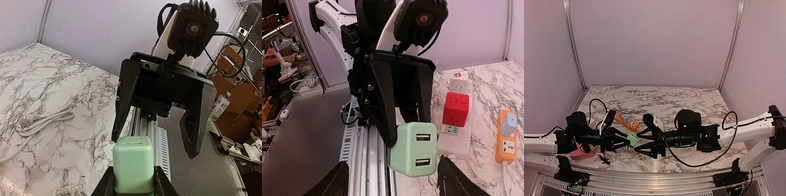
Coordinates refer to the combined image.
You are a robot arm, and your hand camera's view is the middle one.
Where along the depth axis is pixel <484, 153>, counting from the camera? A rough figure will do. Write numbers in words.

Two hundred seventy-three millimetres.

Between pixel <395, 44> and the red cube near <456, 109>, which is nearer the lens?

Pixel <395, 44>.

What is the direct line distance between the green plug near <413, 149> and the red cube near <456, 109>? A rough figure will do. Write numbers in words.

Two hundred forty-four millimetres.

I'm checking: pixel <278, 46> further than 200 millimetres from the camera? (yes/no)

Yes.

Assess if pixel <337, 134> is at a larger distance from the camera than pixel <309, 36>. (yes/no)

No.

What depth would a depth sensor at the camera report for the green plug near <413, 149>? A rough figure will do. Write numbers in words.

Ninety millimetres.

